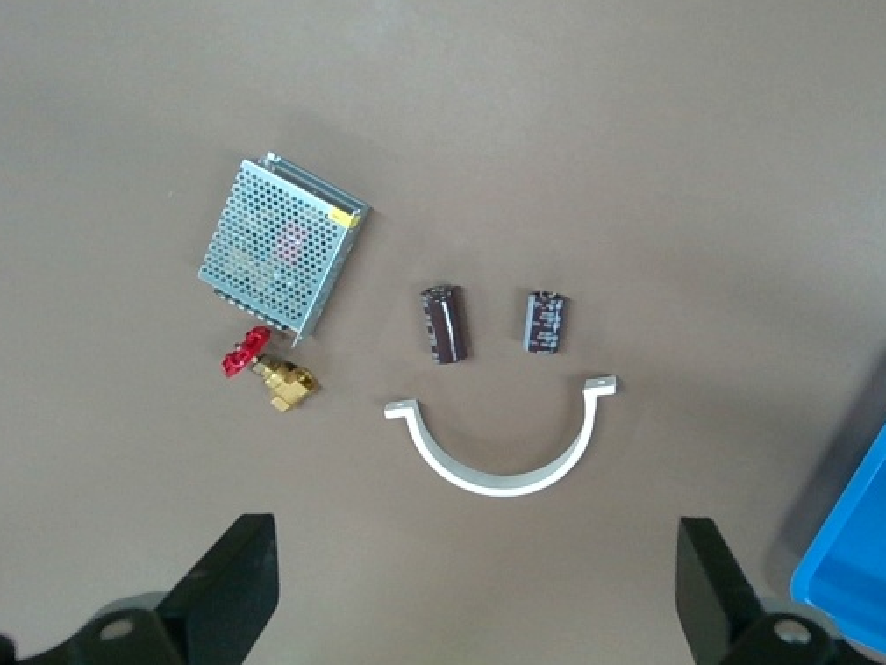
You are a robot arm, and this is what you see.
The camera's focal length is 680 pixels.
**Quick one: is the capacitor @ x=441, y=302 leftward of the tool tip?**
Yes.

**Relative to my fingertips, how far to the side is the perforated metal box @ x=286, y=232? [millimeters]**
178 mm to the left.

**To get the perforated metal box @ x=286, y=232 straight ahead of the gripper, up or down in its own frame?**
Up.

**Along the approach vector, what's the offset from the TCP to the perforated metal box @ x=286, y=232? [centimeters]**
39.2 cm.

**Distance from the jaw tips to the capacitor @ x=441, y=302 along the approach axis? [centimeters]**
40.0 cm.

